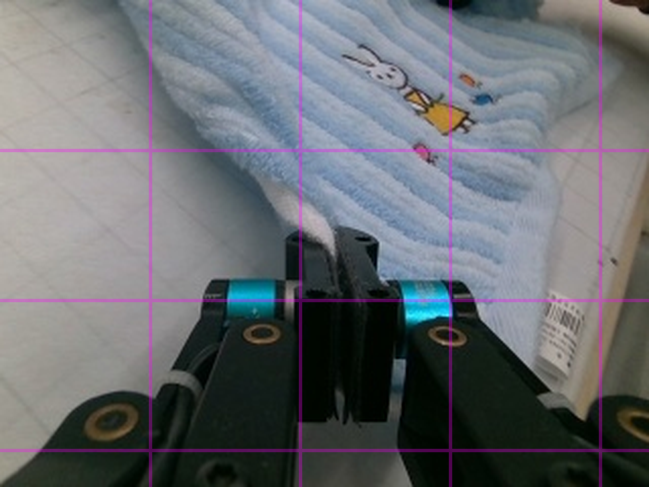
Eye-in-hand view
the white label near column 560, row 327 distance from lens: 14.1 centimeters
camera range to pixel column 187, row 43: 13.0 centimeters
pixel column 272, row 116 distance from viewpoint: 13.1 centimeters
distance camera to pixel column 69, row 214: 11.2 centimeters
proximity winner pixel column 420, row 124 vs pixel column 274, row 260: Pixel column 274, row 260
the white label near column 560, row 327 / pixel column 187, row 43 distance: 14.3 centimeters
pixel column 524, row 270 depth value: 13.1 centimeters
